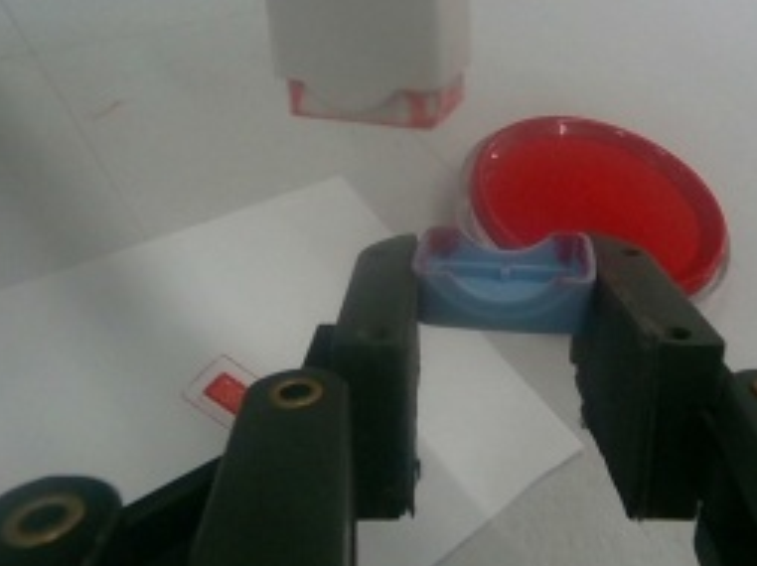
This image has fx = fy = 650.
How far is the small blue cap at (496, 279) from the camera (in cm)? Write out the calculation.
True span ≈ 2.2 cm
Opposite edges: (418, 276), (590, 284)
Span in pixels = √((590 − 418)² + (284 − 276)²) = 172 px
Depth = focal length × true span / span in pixels = 650 × 2.2 / 172 = 8.3 cm
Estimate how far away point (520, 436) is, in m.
0.15
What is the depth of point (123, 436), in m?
0.13
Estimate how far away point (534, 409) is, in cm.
15.2
